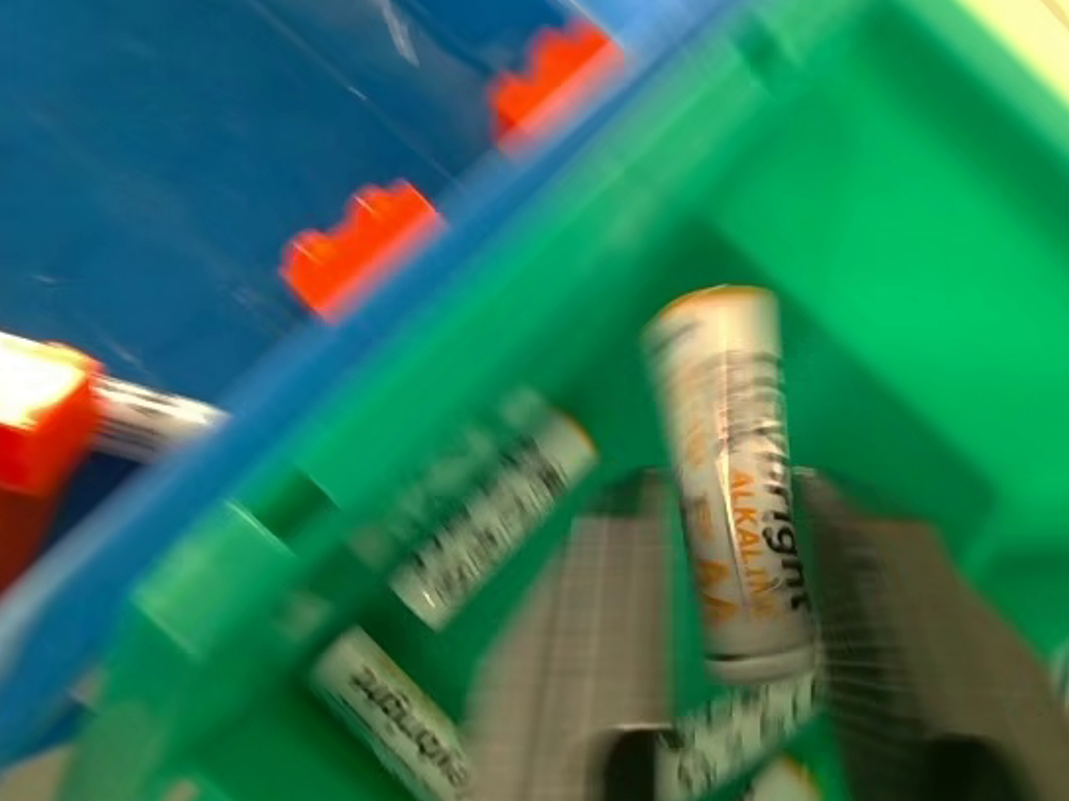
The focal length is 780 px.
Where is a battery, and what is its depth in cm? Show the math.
Position in the image: (713, 345)
Edges: (707, 290), (752, 681)
Span in the image = sqrt((752 - 707)^2 + (681 - 290)^2) = 394 px
Actual span: about 4.9 cm
Distance from the camera = focal length * actual span / span in the image = 780 * 4.9 / 394 = 9.7 cm
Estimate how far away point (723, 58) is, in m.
0.104
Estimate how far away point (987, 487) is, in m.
0.184
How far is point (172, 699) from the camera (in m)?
0.085
